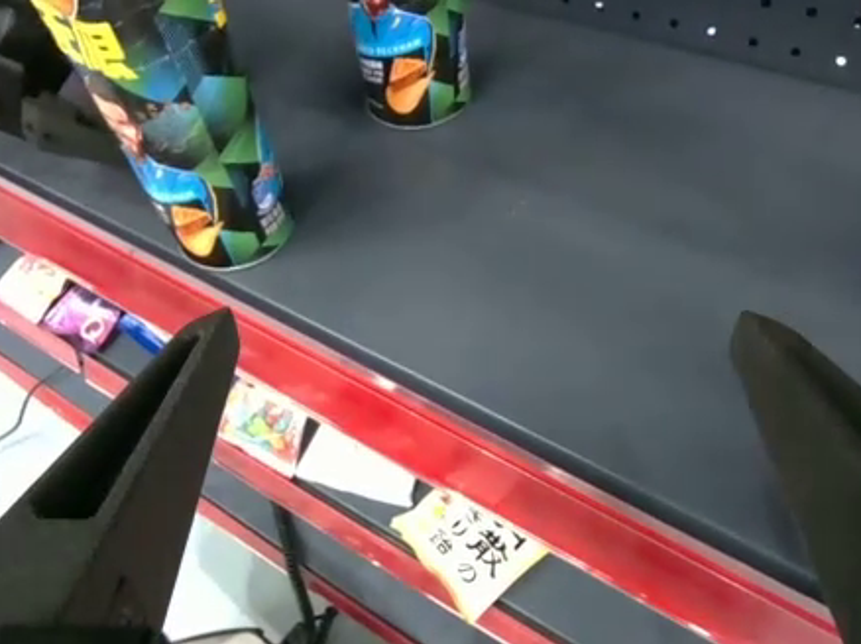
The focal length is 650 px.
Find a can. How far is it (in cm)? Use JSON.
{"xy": [144, 48], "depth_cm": 24.3}
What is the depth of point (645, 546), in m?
0.26
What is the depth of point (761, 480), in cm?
25.4
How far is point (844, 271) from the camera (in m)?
0.31
